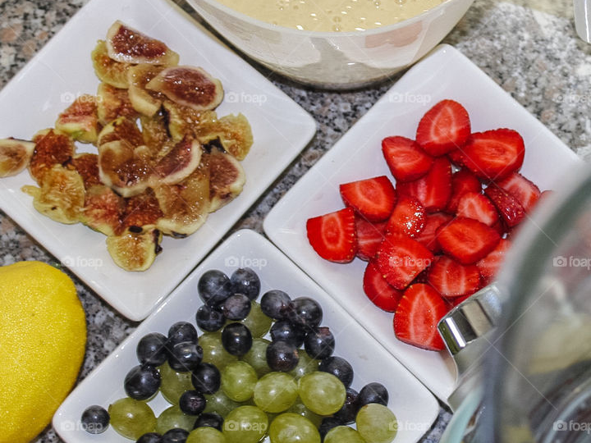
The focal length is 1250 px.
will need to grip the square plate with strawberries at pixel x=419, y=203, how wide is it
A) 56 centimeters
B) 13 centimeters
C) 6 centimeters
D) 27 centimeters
B
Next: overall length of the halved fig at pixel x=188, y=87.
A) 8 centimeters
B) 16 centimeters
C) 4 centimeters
C
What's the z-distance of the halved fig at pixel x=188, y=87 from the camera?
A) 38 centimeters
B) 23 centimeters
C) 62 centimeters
C
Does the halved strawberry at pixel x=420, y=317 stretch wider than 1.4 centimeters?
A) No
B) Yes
B
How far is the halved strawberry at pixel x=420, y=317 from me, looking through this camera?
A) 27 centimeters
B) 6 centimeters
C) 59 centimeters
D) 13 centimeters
C
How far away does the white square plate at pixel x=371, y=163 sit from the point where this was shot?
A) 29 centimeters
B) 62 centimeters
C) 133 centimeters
B
